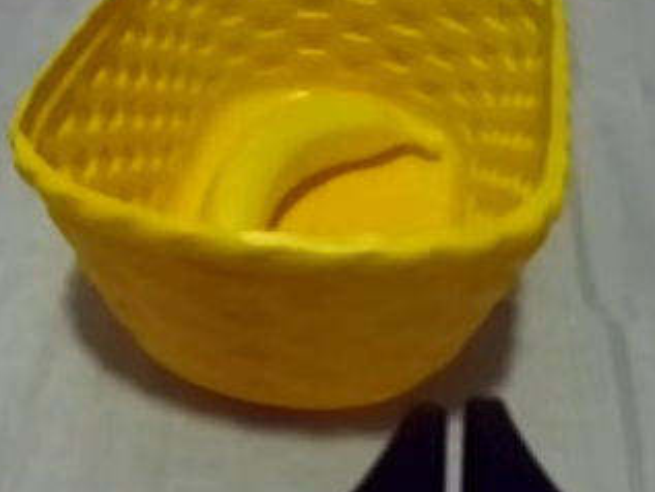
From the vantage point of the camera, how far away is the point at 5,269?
338mm

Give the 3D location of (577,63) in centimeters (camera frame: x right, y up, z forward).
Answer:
(15.3, 11.6, 47.6)

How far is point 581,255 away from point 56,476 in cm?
24.9

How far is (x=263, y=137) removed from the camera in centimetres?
40.0

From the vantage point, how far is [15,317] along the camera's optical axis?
0.321m

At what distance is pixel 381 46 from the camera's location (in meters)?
0.401

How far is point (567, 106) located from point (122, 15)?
0.180 metres

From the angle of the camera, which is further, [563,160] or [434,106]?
[434,106]

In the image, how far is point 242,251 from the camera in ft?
0.665

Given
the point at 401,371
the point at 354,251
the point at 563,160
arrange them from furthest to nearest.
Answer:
1. the point at 401,371
2. the point at 563,160
3. the point at 354,251

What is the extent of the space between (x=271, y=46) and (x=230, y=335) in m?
0.208

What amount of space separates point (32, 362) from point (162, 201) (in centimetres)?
9.1

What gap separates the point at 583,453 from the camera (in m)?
0.291

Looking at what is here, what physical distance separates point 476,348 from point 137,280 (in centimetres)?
15.2

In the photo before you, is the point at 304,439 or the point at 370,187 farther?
the point at 370,187

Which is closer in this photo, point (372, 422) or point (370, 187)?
point (372, 422)

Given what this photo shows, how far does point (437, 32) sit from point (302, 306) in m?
0.212

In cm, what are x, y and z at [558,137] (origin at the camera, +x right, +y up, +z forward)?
(7.2, 3.4, 24.3)

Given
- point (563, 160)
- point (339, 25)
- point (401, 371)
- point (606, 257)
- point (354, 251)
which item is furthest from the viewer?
point (339, 25)

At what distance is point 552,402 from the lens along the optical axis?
0.307 m

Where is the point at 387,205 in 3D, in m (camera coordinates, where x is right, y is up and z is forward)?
(0.028, 0.019, 0.376)

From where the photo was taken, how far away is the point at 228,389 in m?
0.280

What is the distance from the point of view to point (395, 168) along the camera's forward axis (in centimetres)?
39.5
